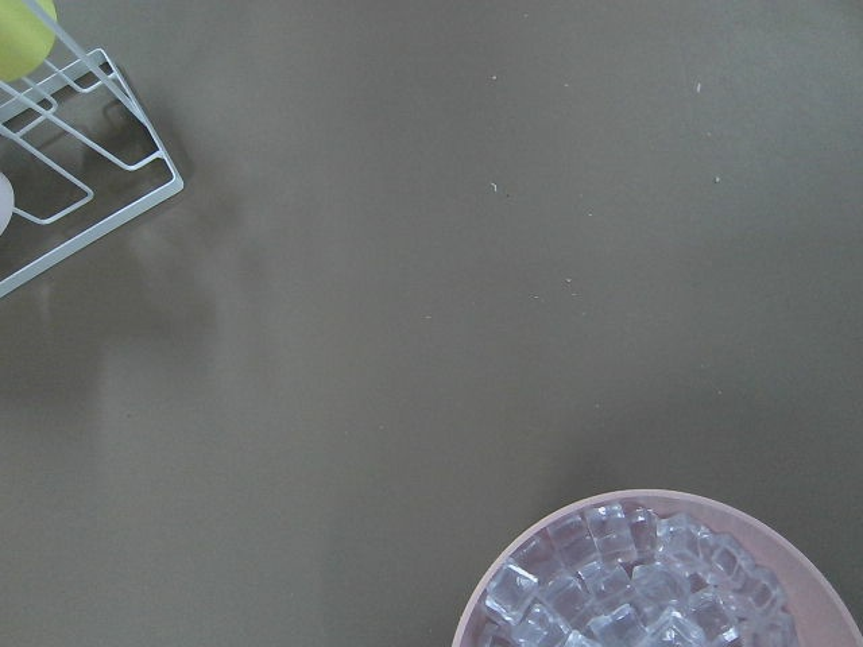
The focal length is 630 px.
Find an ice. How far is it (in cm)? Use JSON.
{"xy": [510, 589], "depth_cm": 31.7}
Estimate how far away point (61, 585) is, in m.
0.40
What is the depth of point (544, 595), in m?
0.33
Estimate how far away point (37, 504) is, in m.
0.41
